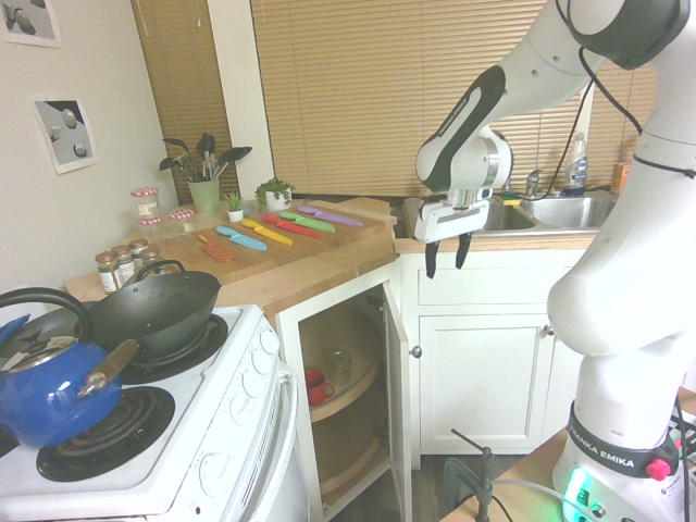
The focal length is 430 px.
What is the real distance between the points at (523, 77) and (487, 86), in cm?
5.1
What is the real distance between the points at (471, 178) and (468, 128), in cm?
12.3
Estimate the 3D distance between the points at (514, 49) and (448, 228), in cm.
39.7
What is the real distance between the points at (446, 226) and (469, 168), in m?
0.185
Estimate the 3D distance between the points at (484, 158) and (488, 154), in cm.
1.1
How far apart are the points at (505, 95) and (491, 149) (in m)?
0.165
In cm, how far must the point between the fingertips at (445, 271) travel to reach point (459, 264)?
4.1
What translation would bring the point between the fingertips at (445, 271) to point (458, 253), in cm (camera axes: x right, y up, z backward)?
3.3, 4.1, -0.7
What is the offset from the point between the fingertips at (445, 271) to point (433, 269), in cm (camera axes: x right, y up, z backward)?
-3.7, 0.6, 4.3
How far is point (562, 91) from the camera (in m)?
0.599
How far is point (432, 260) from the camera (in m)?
0.966
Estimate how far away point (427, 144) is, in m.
0.782
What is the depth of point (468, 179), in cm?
78.3
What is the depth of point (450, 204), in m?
0.909
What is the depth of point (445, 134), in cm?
73.0
